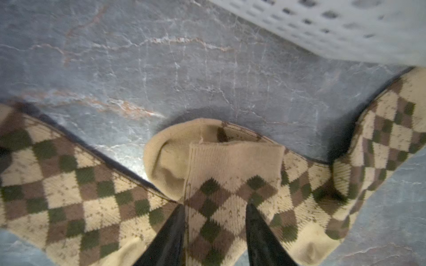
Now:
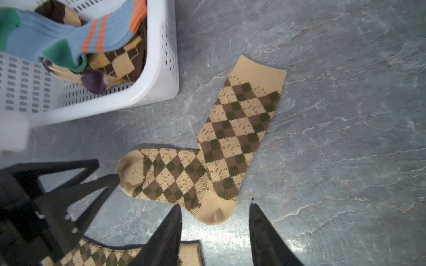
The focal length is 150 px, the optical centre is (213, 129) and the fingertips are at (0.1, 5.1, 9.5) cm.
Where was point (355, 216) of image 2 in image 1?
[397, 259]
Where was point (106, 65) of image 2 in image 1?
out of view
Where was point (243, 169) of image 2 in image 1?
[358, 207]
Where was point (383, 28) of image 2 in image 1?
out of view
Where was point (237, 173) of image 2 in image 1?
[354, 212]
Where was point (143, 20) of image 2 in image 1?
out of view
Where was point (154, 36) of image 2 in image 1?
out of view
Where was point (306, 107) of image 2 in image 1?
out of view
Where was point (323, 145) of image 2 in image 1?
[416, 201]
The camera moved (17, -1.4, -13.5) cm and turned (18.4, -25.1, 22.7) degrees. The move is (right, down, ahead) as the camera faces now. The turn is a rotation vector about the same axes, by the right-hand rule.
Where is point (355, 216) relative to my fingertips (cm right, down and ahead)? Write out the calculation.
Match in image 1: (397, 259)
Lens distortion: small
With the camera's turn undone = (397, 259) rotated by (-18.4, 25.1, -22.7) degrees = (2708, 756)
Shift in x = 2708 - 355 = 2353 px
Pixels from centre = 2708 - 213 = 2495 px
Depth = (focal length × move right - pixels from centre × move ahead) / shift = (150 × 17 - 2495 × (-13.5)) / 2353 = (2550 - (-33682.5)) / 2353 = 36232.5 / 2353 = 15.4 cm
Right of the camera ≈ 14.6 cm
Down from the camera ≈ 8.4 cm
Offset = (right, down, depth) - fingertips = (14.6, 8.4, 15.4) - (0.1, 5.1, 9.5) = (14.5, 3.3, 5.9) cm
Is that point where the fingertips would close? no
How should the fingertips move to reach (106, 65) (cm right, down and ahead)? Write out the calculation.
Match in image 1: out of view, so can't triangulate
Depth ≈ 23.1 cm
Right of the camera ≈ -16.7 cm
Down from the camera ≈ -9.3 cm
Offset = (right, down, depth) - fingertips = (-16.7, -9.3, 23.1) - (0.1, 5.1, 9.5) = (-16.8, -14.4, 13.6) cm
Is that point where the fingertips would close? no
